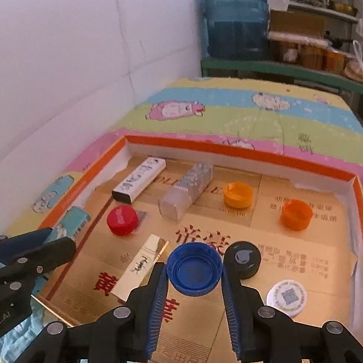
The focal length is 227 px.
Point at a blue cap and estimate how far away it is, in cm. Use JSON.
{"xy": [194, 268], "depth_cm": 12.2}
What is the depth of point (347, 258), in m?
0.170
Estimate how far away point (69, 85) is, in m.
0.281
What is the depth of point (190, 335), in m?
0.145
